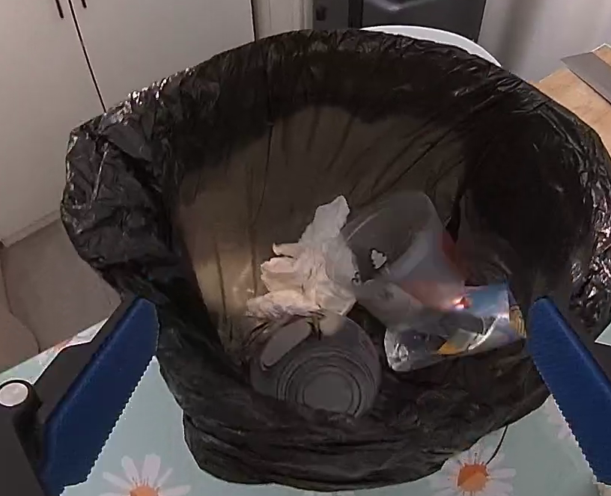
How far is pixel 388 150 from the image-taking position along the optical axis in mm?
328

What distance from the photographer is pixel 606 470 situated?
66 mm

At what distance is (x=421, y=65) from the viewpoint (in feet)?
0.876

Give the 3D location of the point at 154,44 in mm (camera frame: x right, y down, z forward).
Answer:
(-424, -538, 1126)

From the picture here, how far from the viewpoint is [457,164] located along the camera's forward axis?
30.8cm

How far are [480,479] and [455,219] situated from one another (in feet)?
0.659

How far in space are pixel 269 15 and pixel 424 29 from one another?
86.0cm

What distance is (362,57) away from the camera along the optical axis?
27.3 centimetres

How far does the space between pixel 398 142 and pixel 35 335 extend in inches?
47.47

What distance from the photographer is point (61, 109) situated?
1.094 metres

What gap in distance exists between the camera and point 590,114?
46.5 cm

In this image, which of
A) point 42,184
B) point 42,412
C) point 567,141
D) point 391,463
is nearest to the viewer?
point 42,412

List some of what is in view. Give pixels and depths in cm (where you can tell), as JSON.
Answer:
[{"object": "black bag", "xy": [207, 146], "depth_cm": 26.7}, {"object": "clear plastic cup", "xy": [401, 250]}, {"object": "crinkled wrapper", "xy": [461, 333]}, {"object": "grey lid", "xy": [319, 370]}]

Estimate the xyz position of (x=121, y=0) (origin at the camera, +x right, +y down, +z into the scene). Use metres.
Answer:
(-0.480, -0.599, 0.975)

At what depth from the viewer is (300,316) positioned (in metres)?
0.319

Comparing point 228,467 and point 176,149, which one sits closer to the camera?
point 228,467

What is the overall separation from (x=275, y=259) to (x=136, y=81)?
105.7cm

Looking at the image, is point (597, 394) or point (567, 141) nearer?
point (597, 394)
